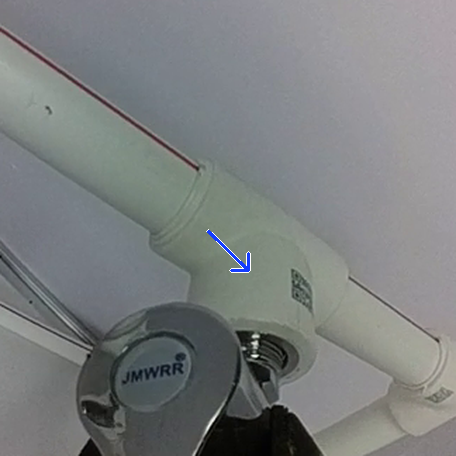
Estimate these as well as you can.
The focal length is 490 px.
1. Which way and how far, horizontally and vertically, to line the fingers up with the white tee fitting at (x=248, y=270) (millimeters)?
right by 13 mm; up by 7 mm
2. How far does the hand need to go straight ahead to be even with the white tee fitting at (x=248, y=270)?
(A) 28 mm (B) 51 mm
(B)
